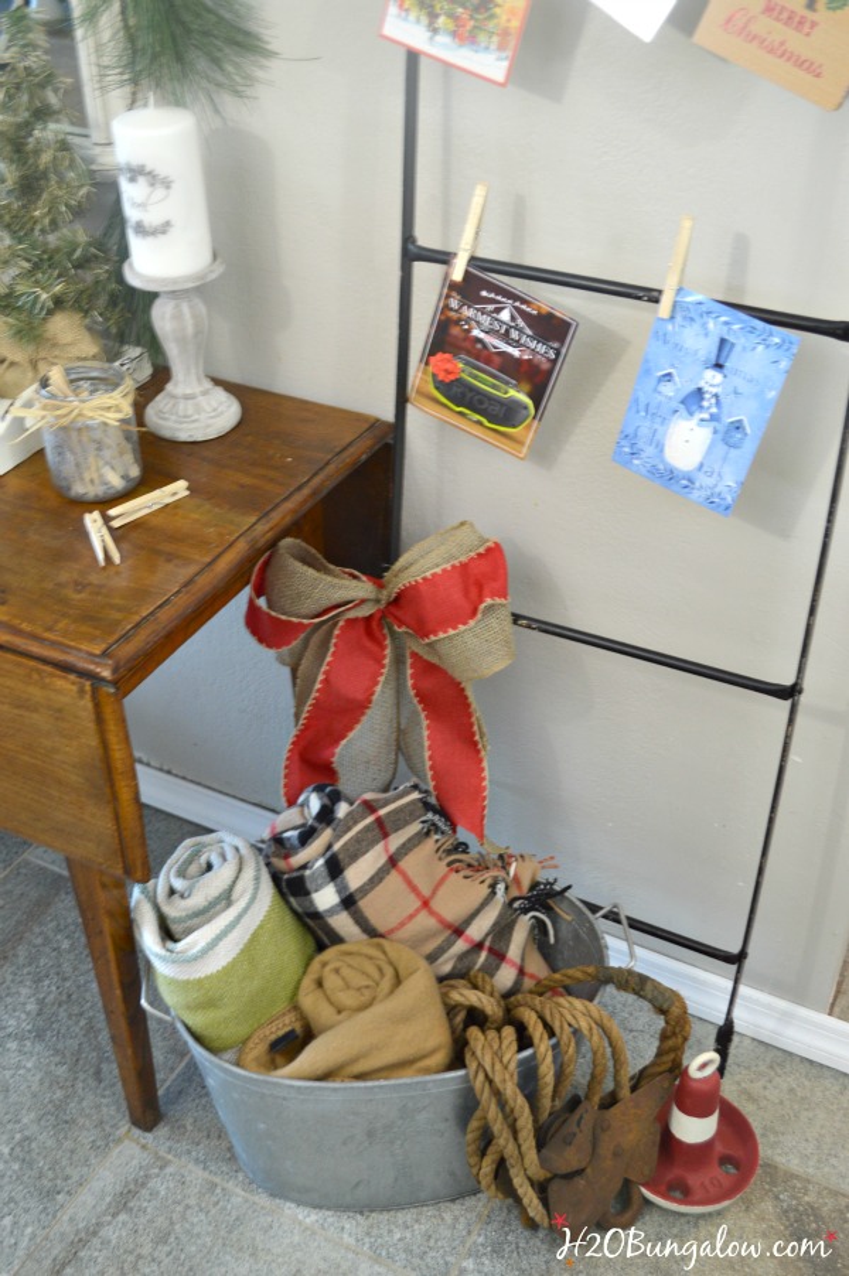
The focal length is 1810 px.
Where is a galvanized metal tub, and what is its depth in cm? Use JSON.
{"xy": [370, 1118], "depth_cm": 175.7}
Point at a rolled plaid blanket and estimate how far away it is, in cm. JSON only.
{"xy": [408, 884], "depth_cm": 183.0}
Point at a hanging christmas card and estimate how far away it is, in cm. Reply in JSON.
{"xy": [703, 399], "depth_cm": 162.0}
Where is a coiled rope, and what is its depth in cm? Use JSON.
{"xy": [553, 1074], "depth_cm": 175.1}
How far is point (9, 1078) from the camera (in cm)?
203.0
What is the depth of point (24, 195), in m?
1.748
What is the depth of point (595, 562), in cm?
187.4
